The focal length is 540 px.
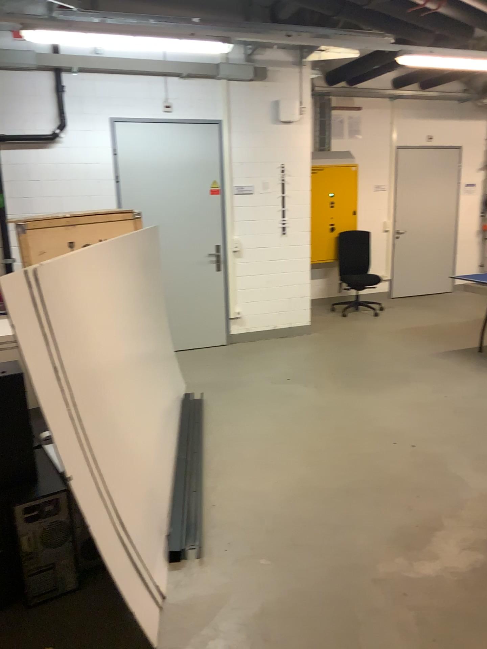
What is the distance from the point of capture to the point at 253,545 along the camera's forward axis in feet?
8.03

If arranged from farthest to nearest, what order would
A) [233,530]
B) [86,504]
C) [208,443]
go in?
1. [208,443]
2. [233,530]
3. [86,504]

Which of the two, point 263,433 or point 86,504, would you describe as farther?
point 263,433

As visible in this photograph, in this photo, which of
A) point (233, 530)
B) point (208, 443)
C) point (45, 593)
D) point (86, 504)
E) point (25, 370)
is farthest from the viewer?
point (208, 443)

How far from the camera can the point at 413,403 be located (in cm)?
407

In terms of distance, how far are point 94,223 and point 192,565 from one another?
7.76 feet

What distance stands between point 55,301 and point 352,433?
7.52 feet

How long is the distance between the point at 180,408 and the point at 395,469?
1.64m

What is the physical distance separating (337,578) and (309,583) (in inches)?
4.8

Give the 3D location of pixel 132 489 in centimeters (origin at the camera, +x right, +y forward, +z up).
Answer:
(-48, 234, -75)

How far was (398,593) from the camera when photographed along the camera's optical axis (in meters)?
2.12

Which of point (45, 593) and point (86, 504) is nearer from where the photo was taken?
point (86, 504)

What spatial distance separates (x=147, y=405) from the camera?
309 cm

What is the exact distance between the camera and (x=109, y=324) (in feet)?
8.80

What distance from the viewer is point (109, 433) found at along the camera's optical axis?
2.29 meters

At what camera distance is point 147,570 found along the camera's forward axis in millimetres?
2123

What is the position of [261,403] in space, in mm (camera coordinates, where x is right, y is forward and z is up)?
(146, 4176, -666)

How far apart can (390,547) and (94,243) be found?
2.02 metres

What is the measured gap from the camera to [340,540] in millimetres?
2463

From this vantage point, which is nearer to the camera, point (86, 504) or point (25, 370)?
point (25, 370)

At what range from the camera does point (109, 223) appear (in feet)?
12.3

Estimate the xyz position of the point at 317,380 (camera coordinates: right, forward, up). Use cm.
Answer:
(64, 465, -54)

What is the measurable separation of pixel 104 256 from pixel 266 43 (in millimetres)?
2682
